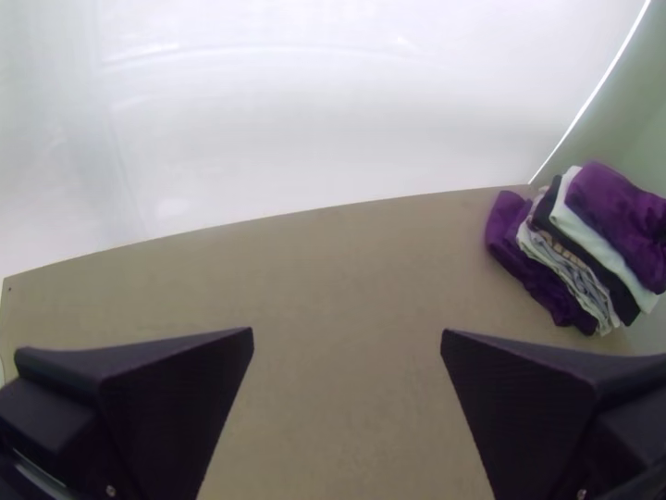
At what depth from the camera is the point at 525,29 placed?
0.47 metres

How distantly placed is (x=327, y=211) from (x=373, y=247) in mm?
98

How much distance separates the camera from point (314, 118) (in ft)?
1.71

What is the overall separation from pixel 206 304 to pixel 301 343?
0.444 feet

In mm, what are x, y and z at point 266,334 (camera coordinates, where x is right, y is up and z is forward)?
(-85, -107, 390)

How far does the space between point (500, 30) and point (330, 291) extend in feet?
1.98

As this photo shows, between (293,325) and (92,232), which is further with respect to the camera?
(92,232)

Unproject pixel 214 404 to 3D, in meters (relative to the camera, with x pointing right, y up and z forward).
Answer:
(-0.034, -0.043, 0.078)

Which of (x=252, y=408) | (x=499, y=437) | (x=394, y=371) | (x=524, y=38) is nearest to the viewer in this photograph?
(x=499, y=437)

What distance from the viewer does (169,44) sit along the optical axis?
0.32 m

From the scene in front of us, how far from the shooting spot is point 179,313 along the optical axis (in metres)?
0.38

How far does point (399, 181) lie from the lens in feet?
2.47

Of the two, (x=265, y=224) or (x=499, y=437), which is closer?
(x=499, y=437)

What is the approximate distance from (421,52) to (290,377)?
1.824ft

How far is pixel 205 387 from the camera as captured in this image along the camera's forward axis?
0.07 meters

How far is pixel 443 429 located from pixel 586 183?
1.633 feet

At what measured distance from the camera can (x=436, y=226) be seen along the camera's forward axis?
1.870 ft

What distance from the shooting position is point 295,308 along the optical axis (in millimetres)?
420

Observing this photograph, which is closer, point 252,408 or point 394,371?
point 252,408

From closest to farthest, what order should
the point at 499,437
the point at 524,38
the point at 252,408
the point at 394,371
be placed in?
the point at 499,437 < the point at 252,408 < the point at 394,371 < the point at 524,38

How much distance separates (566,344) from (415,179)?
0.53 metres

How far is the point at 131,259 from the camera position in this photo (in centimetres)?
40.4

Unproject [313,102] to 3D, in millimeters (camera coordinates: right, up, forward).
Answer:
(-35, 246, 493)
